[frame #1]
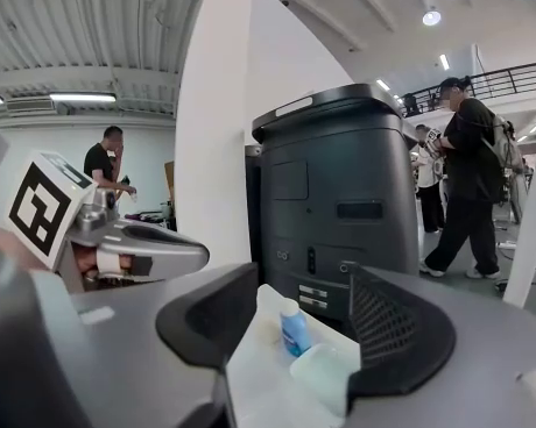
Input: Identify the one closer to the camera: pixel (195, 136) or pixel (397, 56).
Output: Pixel (195, 136) is the nearer one.
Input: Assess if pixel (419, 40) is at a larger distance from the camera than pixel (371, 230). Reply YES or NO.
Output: YES
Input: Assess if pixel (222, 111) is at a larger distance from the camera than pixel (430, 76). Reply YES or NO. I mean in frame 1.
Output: NO
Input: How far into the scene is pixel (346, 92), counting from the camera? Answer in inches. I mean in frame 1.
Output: 12.9 inches, roughly.
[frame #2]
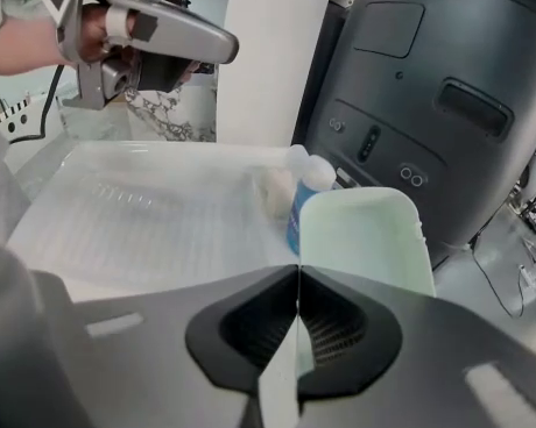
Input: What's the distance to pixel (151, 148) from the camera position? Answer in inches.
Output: 11.0 inches.
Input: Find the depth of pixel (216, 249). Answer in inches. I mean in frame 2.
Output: The depth is 8.5 inches.
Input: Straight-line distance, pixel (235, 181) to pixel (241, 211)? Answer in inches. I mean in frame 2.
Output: They're about 2.4 inches apart.
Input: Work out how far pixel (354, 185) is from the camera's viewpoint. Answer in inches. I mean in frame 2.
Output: Maybe 15.3 inches.
